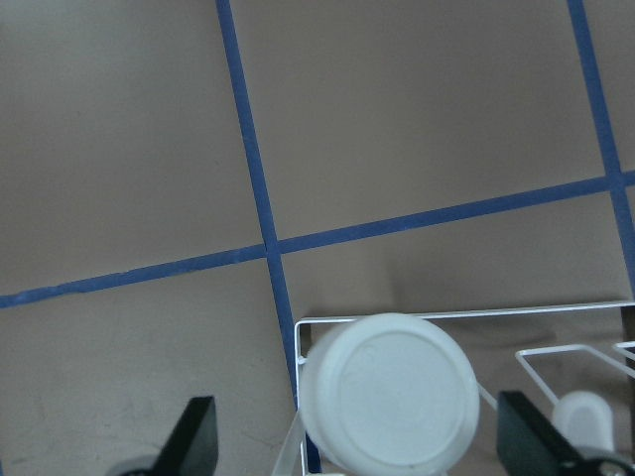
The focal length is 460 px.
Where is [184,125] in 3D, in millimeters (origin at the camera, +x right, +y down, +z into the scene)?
(-99, -82, 338)

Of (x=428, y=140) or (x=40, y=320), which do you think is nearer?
(x=428, y=140)

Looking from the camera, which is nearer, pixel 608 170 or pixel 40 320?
pixel 608 170

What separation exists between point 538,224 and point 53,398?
14.52 inches

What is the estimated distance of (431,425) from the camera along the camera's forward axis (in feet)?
0.516

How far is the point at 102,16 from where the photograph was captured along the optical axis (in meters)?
0.347

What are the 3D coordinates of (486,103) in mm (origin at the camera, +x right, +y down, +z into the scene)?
(114, -92, 316)

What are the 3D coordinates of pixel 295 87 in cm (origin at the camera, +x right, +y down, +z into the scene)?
(-1.7, -10.7, 33.0)

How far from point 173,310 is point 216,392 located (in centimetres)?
6.6

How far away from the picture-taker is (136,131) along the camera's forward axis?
13.44 inches

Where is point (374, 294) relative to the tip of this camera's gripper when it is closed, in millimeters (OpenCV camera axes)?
(26, -19, 159)

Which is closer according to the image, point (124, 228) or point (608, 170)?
point (608, 170)

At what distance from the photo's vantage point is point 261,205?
1.081 ft

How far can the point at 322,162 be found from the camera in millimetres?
326

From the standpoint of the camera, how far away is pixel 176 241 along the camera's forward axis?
0.335 meters

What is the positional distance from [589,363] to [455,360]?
19.5cm

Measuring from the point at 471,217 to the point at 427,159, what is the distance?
0.050m

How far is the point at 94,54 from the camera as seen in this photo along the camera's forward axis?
1.138ft

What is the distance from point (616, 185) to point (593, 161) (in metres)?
0.022

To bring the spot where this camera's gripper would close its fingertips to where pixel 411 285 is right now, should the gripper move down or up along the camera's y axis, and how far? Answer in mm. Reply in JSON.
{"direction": "up", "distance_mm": 25}

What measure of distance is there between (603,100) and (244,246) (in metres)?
0.264

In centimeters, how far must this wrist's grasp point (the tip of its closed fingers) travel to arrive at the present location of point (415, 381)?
2.3

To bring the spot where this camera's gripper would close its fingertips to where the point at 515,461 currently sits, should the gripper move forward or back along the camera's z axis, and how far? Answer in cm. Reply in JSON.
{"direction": "back", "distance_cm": 2.9}

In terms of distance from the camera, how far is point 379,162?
322mm

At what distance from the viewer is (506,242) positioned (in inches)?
12.24
